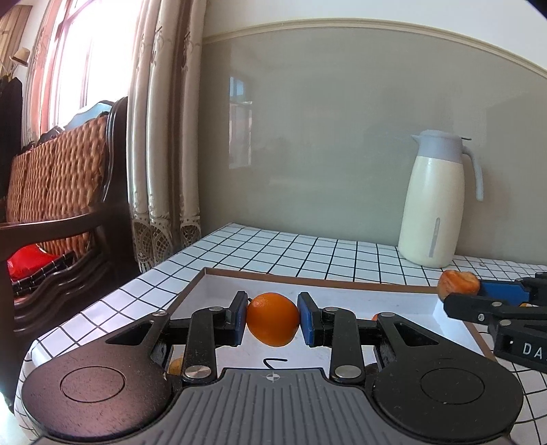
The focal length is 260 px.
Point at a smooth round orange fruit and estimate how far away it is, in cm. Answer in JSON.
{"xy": [272, 316], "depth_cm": 13.2}
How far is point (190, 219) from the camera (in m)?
0.664
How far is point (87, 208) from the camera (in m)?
0.576
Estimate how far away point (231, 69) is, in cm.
58.3
